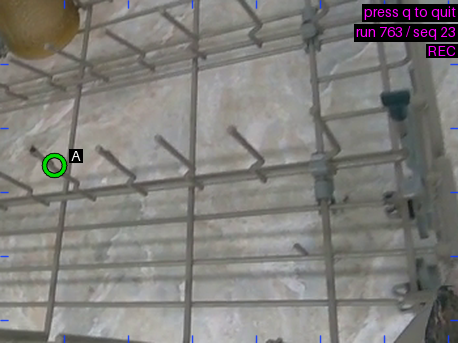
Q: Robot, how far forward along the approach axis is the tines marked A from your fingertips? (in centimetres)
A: 33.1 centimetres
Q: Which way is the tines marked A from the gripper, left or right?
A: left
